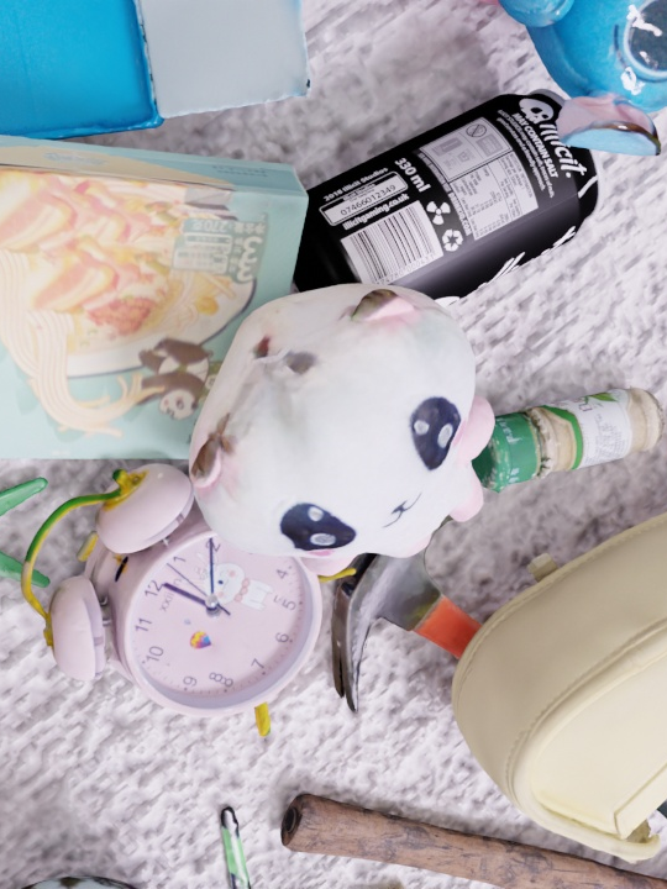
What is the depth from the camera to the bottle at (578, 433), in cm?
63.3
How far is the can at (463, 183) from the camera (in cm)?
55.5
